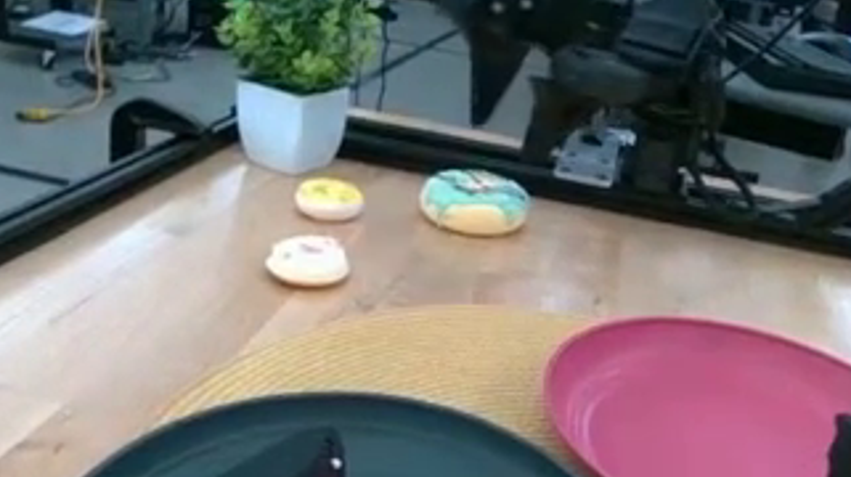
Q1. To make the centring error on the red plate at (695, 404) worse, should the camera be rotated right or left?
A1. left

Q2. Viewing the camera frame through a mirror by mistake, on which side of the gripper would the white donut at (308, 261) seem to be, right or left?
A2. right

